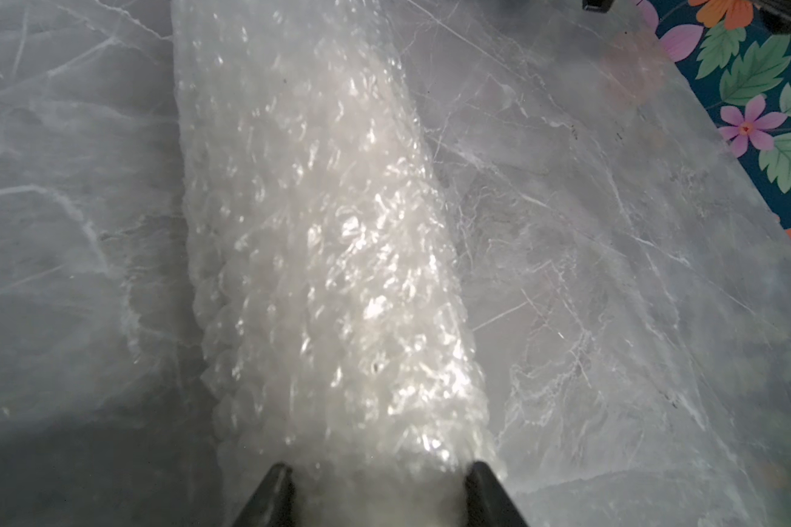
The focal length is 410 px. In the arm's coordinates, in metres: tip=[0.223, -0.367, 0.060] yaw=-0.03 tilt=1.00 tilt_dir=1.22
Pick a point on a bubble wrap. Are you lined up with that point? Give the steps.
Bubble wrap: pixel (338, 345)
Going straight down, the gripper lands at: (388, 482)
Error right in the picture ~ -0.017 m
Error up in the picture ~ 0.026 m
Picture right, in the arm's axes = (cos(yaw), sin(yaw)) = (cos(-0.03), sin(-0.03)) = (1.000, -0.030)
Picture up, in the arm's axes = (-sin(yaw), cos(yaw)) = (0.030, 1.000)
Move = error right * picture right + error up * picture up = -0.017 * (1.000, -0.030) + 0.026 * (0.030, 1.000) = (-0.016, 0.027) m
New position = tip + move = (0.223, -0.367) + (-0.016, 0.027) = (0.207, -0.340) m
Distance to move = sqrt((-0.016)**2 + 0.027**2) = 0.031 m
Lined up (within 0.02 m)? 0.031 >= 0.02, so no
